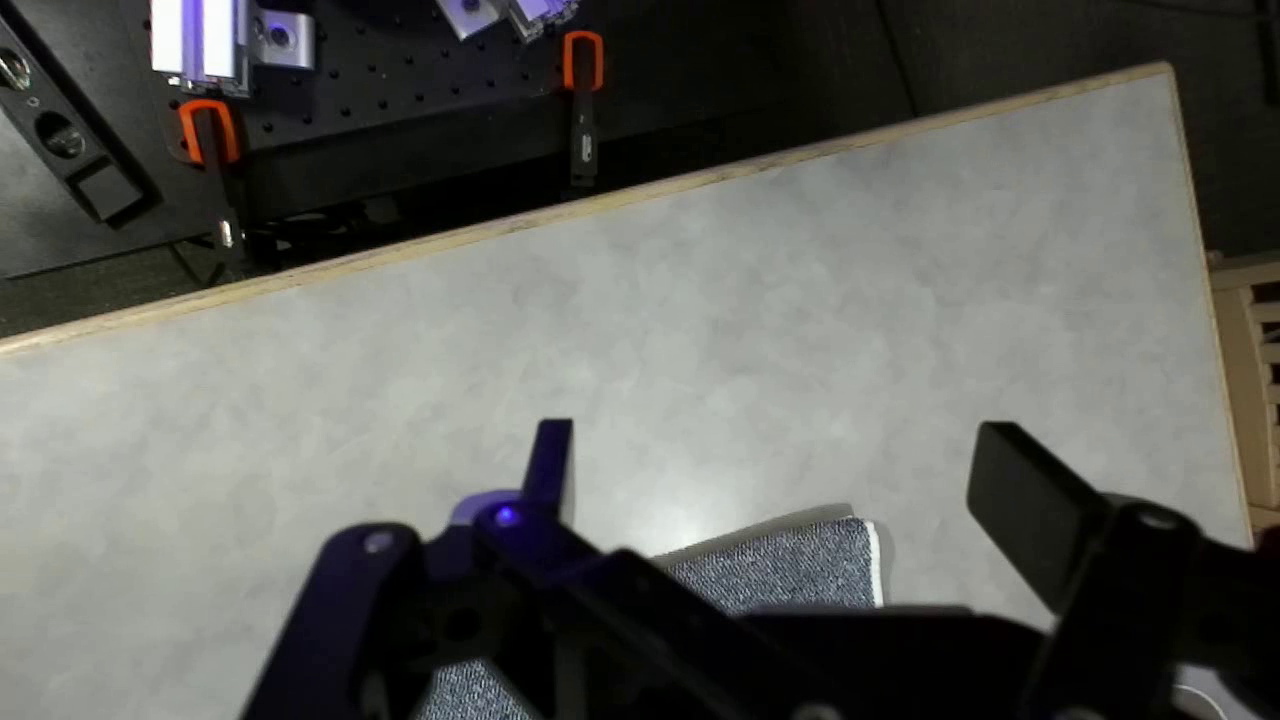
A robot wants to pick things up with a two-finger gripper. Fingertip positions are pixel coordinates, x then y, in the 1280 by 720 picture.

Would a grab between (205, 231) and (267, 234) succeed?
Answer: Yes

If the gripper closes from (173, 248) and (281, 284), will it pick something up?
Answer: No

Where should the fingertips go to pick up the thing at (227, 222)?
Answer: [[183, 193], [272, 187]]

